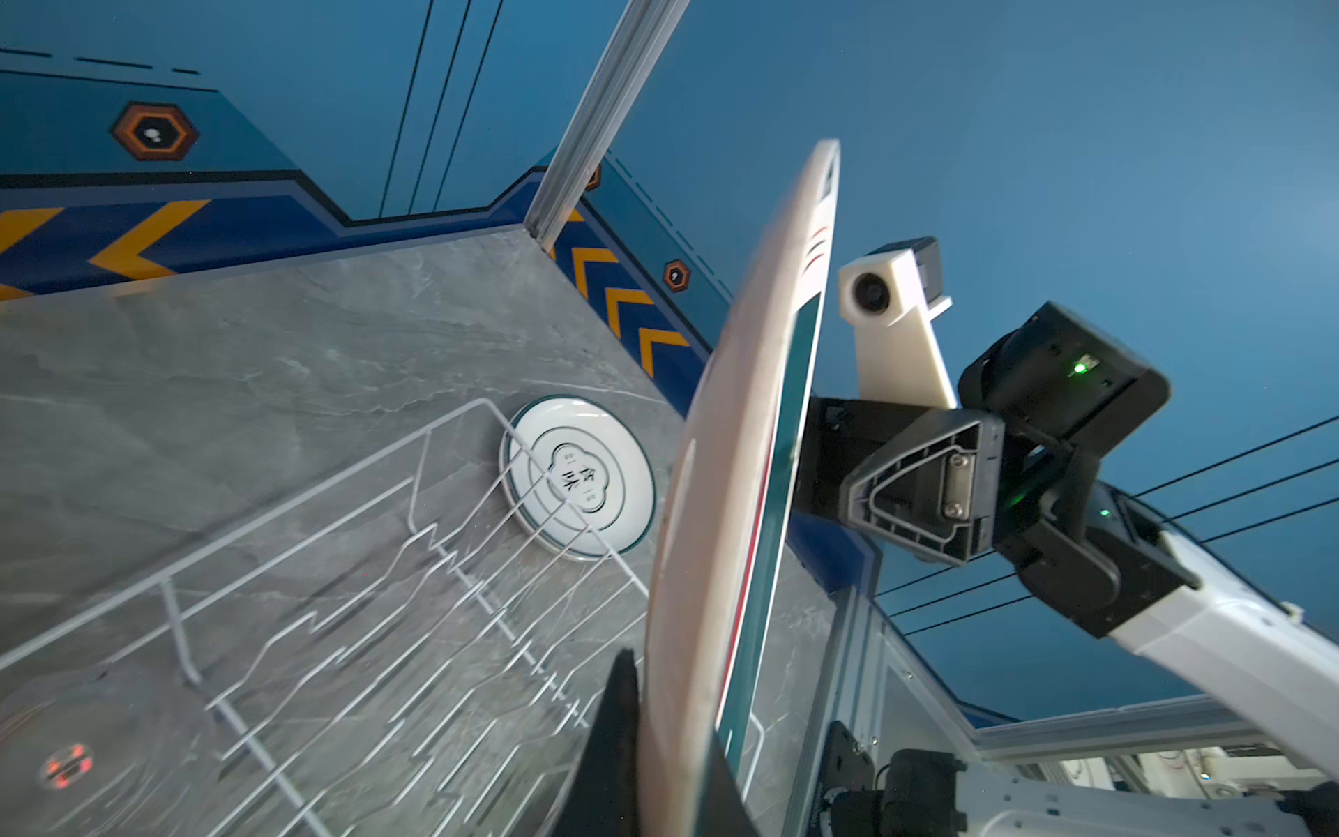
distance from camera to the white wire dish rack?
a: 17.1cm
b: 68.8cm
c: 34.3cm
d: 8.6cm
c
